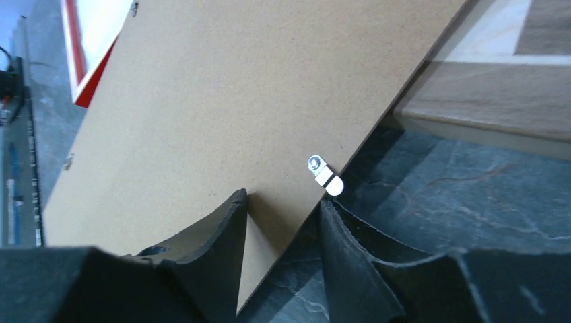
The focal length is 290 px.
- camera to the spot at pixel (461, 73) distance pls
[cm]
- Around 10.5 cm
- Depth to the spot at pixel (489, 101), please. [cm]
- Around 9.8 cm
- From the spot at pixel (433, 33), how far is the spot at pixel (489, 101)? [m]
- Around 0.034 m
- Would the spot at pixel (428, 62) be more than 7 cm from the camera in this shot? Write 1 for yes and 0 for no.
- 1
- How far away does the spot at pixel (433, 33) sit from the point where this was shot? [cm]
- Around 11.2 cm
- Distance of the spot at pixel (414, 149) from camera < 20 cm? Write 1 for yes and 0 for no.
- 1
